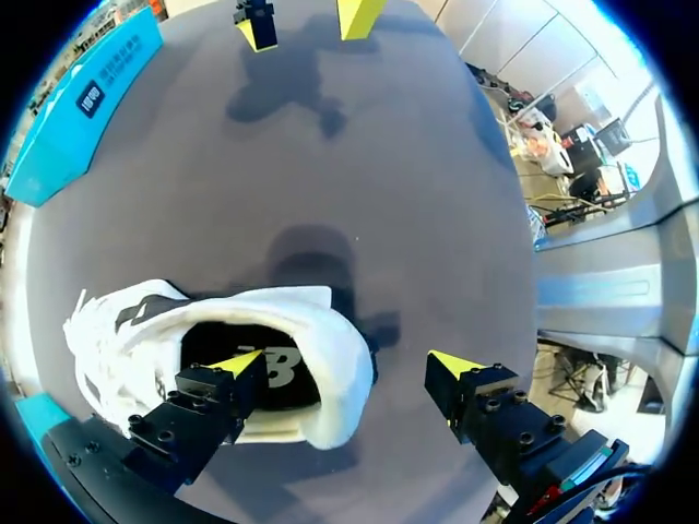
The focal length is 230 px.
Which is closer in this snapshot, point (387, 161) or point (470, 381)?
point (470, 381)

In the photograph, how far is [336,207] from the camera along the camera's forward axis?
0.197 metres

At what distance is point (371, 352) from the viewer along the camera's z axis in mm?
189

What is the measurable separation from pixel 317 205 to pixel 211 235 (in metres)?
0.098

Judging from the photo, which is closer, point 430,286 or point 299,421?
point 299,421

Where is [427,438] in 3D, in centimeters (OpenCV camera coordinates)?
(8.6, 18.4, 18.7)

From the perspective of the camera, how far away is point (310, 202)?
0.194 m

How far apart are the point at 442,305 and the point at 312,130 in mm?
214

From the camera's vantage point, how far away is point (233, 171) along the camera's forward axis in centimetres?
18.5

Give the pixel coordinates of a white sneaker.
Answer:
[164,328]

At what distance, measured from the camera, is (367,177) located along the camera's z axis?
20.5cm

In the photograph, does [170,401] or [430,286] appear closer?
[170,401]

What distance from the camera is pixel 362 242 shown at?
7.78 inches

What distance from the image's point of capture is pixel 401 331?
7.67 inches

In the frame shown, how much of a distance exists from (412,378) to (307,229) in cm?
16.4

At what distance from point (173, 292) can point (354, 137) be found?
0.226 m

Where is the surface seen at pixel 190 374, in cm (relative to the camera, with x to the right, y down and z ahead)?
(-5.8, 4.0, 6.4)

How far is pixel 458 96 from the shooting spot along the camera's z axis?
247 mm
